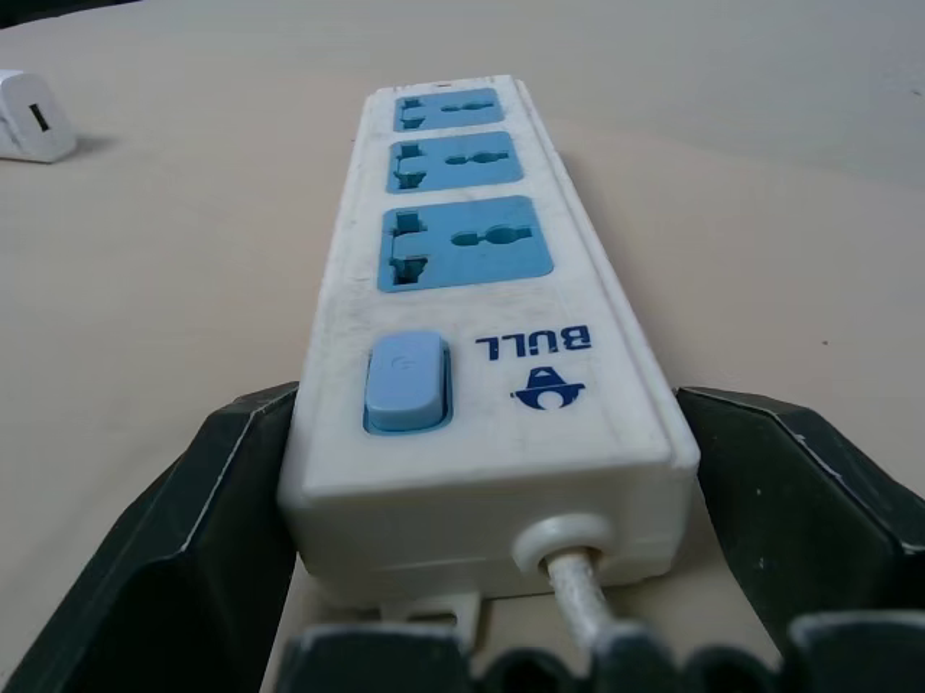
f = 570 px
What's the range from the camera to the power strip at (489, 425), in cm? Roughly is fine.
8 centimeters.
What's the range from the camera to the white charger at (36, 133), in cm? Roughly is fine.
26 centimeters.
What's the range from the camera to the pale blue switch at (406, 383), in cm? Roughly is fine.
8 centimeters.
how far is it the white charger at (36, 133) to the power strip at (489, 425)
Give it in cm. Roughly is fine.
29 centimeters.
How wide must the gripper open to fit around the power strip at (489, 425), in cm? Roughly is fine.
6 centimeters.
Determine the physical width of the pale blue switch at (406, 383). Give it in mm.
11 millimeters.
